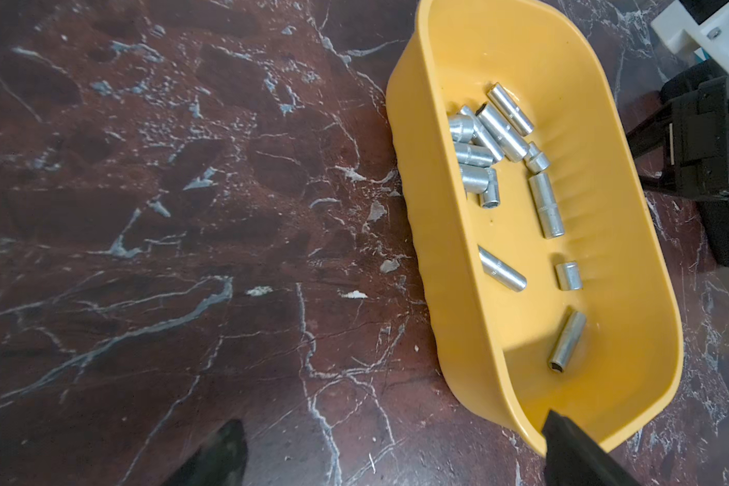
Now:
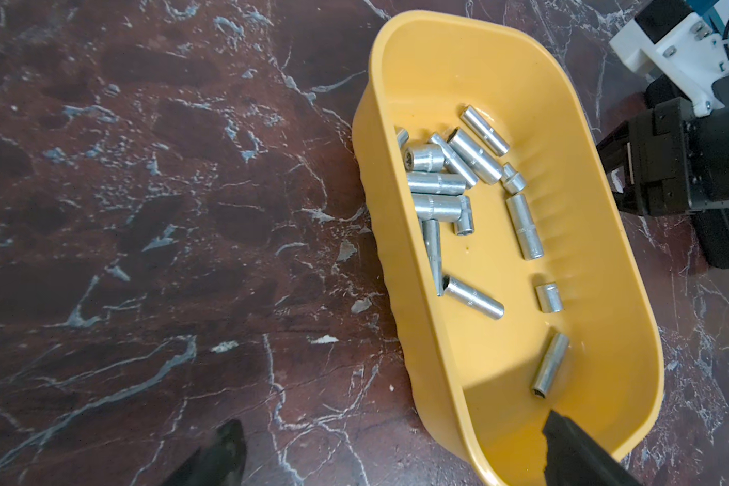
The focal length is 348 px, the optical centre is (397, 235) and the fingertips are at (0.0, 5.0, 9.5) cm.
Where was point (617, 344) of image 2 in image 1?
[636, 323]
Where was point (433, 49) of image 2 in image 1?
[471, 18]
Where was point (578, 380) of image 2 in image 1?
[594, 358]
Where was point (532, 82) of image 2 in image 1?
[561, 62]
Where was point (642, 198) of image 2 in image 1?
[680, 177]
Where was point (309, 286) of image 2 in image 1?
[341, 241]
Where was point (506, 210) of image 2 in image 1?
[528, 189]
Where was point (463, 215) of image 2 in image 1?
[490, 187]
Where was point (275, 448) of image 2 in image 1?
[305, 394]
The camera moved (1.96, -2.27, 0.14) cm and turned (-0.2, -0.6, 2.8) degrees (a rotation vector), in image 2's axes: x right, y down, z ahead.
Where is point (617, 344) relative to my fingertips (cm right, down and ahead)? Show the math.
Match in image 1: (636, 323)
Lens distortion: small
Corrected for the turn = (636, 323) rotated by (0.2, 0.6, -2.8) degrees = (645, 310)
Shift in y = 310 - 344 = -34 px
Pixels from centre = 310 - 235 = 75 px
Depth = (focal length * move down - pixels from centre * move ahead) / shift = (348 * (-2.27) - 75 * 0.14) / (-34) = (-789.96 - 10.5) / (-34) = -800.46 / (-34) = 23.5 cm
Right of the camera: about 14.9 cm
Down from the camera: about 6.9 cm
Offset = (right, down, depth) - fingertips = (14.9, 6.9, 23.5) - (0.0, 5.0, 9.5) = (14.9, 1.9, 14.0) cm
If I closed now, would that point be between the fingertips? no
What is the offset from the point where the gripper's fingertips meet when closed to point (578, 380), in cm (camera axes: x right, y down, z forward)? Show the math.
Match in image 1: (594, 358)
Lens distortion: small
Corrected for the turn = (594, 358) rotated by (0.2, 0.6, -2.8) degrees = (604, 347)
Shift in y = 347 - 380 = -33 px
Pixels from centre = 347 - 235 = 112 px
Depth = (focal length * move down - pixels from centre * move ahead) / shift = (348 * (-2.27) - 112 * 0.14) / (-33) = (-789.96 - 15.68) / (-33) = -805.64 / (-33) = 24.4 cm
Right of the camera: about 12.8 cm
Down from the camera: about 9.6 cm
Offset = (right, down, depth) - fingertips = (12.8, 9.6, 24.4) - (0.0, 5.0, 9.5) = (12.8, 4.6, 14.9) cm
If I closed now, would that point be between the fingertips? no
